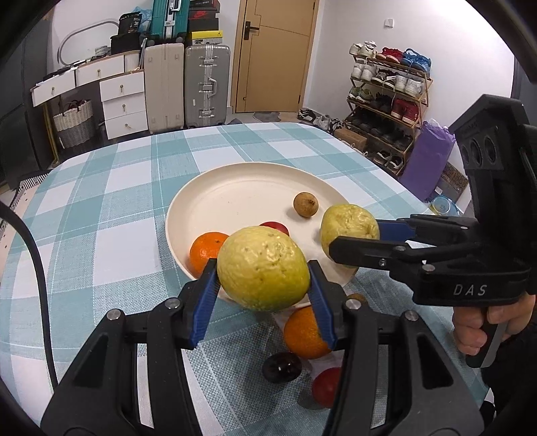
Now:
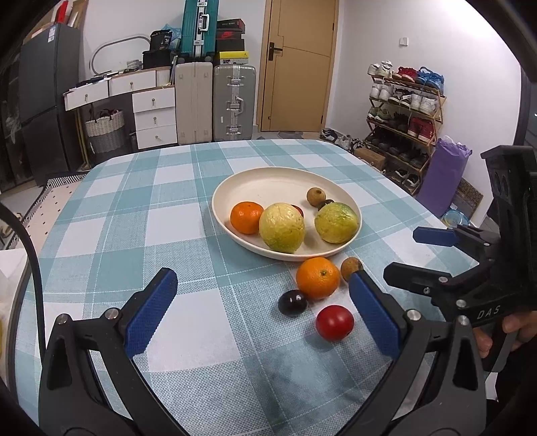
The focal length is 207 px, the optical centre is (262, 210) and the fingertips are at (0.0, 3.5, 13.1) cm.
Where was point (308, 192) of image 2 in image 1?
[296, 199]
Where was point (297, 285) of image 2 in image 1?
[286, 344]
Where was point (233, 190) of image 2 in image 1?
[197, 197]
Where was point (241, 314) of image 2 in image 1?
[217, 382]
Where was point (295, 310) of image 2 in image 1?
[285, 379]
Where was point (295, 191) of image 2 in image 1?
[276, 192]
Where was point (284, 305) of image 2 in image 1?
[271, 374]
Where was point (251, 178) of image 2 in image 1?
[220, 179]
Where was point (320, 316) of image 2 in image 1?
[316, 382]
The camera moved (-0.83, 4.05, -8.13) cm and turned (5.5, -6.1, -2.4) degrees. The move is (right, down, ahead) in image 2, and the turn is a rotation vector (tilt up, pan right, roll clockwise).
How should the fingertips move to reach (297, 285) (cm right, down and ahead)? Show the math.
In image 1: (286, 344)
Lens distortion: too large to triangulate
Depth by eye: about 20.6 cm
Right of the camera: about 3.7 cm
Down from the camera: about 8.0 cm
From the fingertips = (right, down, depth) - fingertips = (3.7, 8.0, 20.6) - (0.0, 3.5, 13.1) = (3.7, 4.5, 7.5) cm
Between the fingers? no
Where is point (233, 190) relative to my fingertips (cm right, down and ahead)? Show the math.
In image 1: (197, 197)
Lens distortion: small
Without the rotation = (197, 197) rotated by (-5.5, 6.1, 2.4) degrees = (221, 215)
Shift in y = 215 - 190 = 25 px
Pixels from centre = 215 - 210 = 5 px
Depth = (focal length * move down - pixels from centre * move ahead) / shift = (207 * 4.05 - 5 * (-8.13)) / 25 = (838.35 - (-40.65)) / 25 = 879 / 25 = 35.2 cm
Right of the camera = (x - centre x) * depth / focal length = (233 - 262) * 35.2 / 207 = -4.9 cm
Down from the camera = (y - centre y) * depth / focal length = (190 - 210) * 35.2 / 207 = -3.4 cm
From the fingertips = (right, down, depth) - fingertips = (-4.9, -3.4, 35.2) - (0.0, 3.5, 13.1) = (-4.9, -6.9, 22.1) cm
Between the fingers? no
